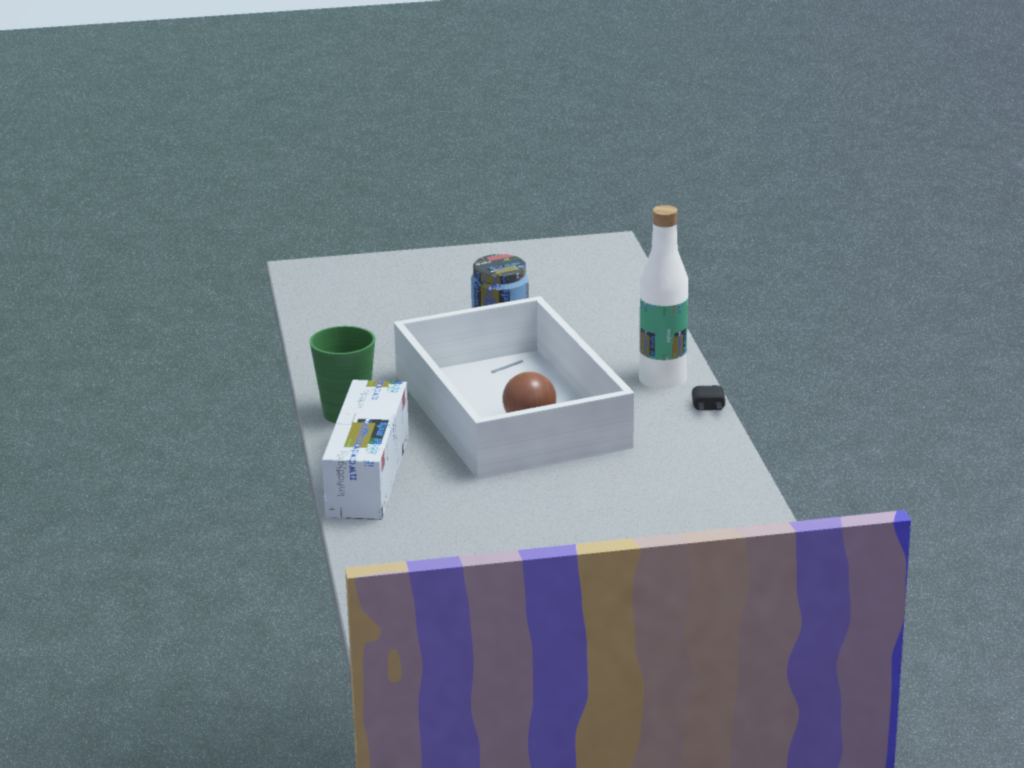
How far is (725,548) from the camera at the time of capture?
231.1 cm

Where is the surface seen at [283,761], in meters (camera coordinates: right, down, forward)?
(-0.367, 0.607, 3.849)

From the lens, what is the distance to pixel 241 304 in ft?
17.825

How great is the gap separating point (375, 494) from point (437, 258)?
74.7cm

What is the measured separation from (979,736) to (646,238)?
6.946 ft

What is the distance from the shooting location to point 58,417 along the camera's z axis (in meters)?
4.945

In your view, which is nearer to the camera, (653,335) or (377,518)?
(377,518)

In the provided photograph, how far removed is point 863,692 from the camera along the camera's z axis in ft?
7.924

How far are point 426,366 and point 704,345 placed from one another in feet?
7.650

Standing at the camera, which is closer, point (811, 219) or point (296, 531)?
point (296, 531)

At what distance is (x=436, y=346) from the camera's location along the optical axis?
3060 mm

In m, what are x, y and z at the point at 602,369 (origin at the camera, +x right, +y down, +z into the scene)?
(0.110, -0.018, 2.905)

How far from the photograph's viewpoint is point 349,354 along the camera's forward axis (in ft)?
9.490

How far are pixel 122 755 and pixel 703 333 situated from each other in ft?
6.166

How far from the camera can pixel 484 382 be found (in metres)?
3.037

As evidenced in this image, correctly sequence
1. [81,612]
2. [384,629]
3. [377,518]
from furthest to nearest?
[81,612] > [377,518] > [384,629]

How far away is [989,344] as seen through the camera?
5.185 m

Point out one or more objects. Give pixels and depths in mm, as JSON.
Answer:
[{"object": "ball", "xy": [528, 392], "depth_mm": 2888}, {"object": "plug", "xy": [708, 397], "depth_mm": 2954}]
